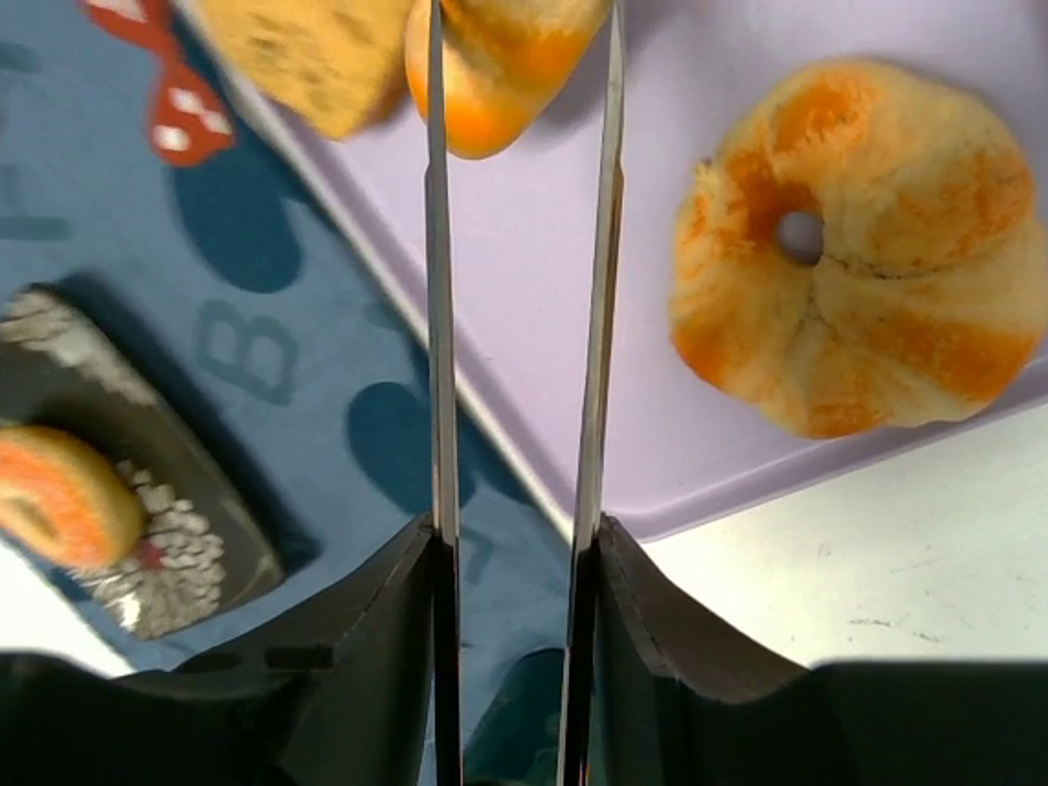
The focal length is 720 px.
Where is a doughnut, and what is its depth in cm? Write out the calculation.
Pixel: (925, 303)
Edge pixels: (831, 61), (879, 425)
Size in the image = √((879 - 831)² + (425 - 61)²) = 367 px
True size ≈ 10.5 cm
Depth = focal length · true size / size in the image = 720 · 10.5 / 367 = 20.6 cm
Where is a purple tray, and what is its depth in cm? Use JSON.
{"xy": [692, 458], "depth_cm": 29.1}
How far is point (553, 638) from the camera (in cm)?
37.3
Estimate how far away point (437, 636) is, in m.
0.133
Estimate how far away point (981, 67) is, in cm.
19.7
